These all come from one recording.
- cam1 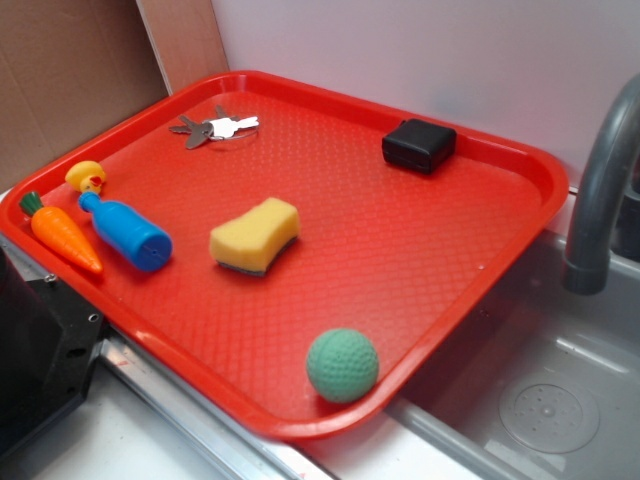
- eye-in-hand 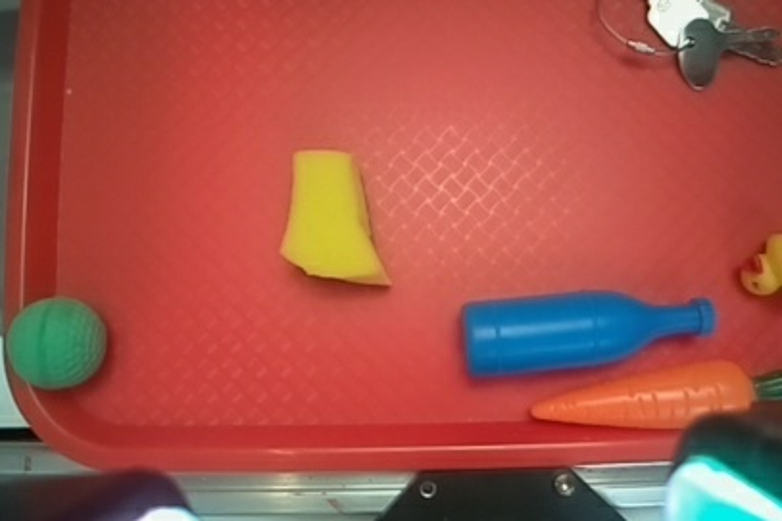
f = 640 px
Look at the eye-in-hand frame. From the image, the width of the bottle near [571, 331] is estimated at 3.0cm.
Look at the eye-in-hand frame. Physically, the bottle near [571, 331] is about 10.8cm in length.
